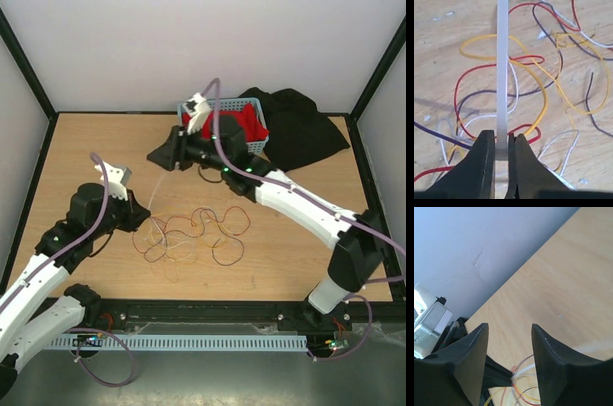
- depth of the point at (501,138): 131 mm
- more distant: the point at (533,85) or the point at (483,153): the point at (533,85)
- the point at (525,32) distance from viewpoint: 374 mm
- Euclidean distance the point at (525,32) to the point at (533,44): 16 mm
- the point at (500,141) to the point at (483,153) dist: 17 mm
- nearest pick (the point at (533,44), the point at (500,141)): the point at (500,141)
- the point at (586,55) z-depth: 399 mm
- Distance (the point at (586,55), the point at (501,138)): 290 mm
